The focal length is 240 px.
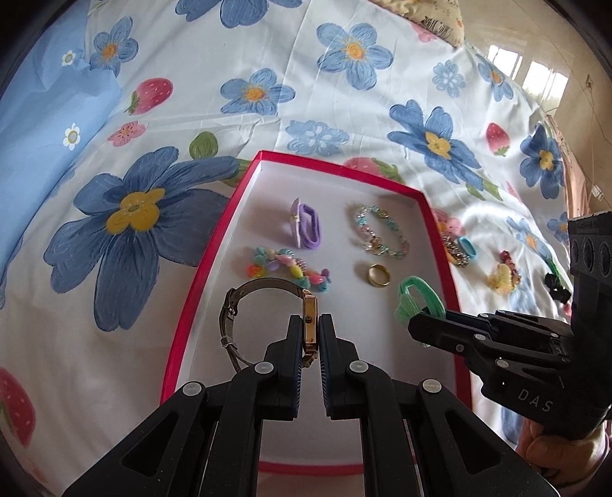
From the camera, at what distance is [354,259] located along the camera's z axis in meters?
0.218

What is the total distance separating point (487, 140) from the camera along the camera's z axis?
1.573 feet

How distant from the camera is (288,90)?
37.6cm

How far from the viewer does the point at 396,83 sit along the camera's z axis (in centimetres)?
39.4

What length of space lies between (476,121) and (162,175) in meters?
0.748

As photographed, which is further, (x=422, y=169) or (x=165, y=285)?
(x=422, y=169)

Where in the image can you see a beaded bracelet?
(381, 234)

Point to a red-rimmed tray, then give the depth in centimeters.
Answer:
[199,291], 15.0 centimeters

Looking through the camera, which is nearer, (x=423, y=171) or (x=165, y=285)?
(x=165, y=285)

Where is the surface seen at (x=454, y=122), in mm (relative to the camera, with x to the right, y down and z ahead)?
(388, -374, 461)

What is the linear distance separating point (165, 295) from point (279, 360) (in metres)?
0.135

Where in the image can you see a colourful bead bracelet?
(298, 271)

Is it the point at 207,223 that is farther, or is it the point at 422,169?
the point at 422,169

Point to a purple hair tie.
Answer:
(307,225)

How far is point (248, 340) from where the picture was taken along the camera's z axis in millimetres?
162

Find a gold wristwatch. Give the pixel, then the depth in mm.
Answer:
(268, 317), 174 mm

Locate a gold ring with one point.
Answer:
(379, 275)

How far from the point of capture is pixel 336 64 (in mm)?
351

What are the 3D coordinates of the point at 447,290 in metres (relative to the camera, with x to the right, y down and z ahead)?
(0.130, 0.027, 0.195)

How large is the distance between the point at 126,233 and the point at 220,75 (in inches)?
14.54

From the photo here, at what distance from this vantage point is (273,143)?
1.133 ft

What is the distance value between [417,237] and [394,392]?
0.220 meters

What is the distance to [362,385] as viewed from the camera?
2.80 inches
